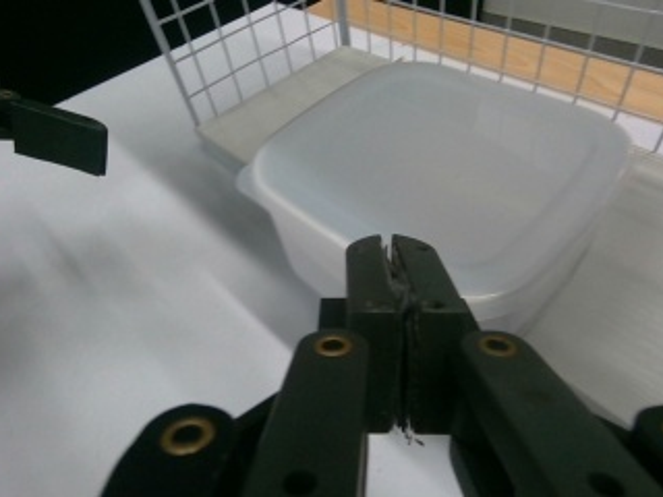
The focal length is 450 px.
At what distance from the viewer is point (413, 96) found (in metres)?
0.21

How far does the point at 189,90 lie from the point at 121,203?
0.14 m

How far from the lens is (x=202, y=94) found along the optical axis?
0.39 meters

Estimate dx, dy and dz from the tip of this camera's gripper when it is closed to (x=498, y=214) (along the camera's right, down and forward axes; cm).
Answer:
(4.5, -1.8, 4.4)

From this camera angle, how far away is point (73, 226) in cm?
30.3

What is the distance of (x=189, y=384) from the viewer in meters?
0.21

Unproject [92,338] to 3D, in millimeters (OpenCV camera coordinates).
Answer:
(-126, 47, 241)

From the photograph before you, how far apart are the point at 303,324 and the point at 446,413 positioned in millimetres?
153

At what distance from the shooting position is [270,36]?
447 mm

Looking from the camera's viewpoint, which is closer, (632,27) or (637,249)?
(637,249)

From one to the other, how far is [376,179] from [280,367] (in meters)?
0.10

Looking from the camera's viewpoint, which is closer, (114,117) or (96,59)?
(114,117)

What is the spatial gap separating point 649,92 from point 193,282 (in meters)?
0.35

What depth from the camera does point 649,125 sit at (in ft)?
0.92

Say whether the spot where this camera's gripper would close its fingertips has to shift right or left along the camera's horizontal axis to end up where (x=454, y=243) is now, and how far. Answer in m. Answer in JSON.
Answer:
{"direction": "right", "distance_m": 0.028}

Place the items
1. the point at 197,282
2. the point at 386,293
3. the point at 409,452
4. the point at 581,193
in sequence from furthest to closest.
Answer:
the point at 197,282 → the point at 409,452 → the point at 581,193 → the point at 386,293

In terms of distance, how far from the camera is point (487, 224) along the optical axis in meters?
0.15

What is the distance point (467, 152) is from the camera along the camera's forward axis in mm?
178

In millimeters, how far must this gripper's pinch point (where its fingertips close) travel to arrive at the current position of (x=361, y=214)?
55

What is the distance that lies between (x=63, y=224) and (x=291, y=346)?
0.19m

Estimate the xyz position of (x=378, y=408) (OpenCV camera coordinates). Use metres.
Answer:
(0.008, 0.028, 0.078)

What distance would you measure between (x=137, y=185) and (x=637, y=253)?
1.005 feet

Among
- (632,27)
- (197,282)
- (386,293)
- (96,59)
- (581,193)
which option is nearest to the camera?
(386,293)

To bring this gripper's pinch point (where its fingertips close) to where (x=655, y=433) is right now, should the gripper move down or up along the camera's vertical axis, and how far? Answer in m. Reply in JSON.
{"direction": "down", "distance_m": 0.016}

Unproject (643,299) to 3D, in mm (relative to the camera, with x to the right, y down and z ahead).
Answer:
(134, 22, 187)

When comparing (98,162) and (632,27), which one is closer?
(98,162)

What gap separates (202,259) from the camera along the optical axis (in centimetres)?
26.6
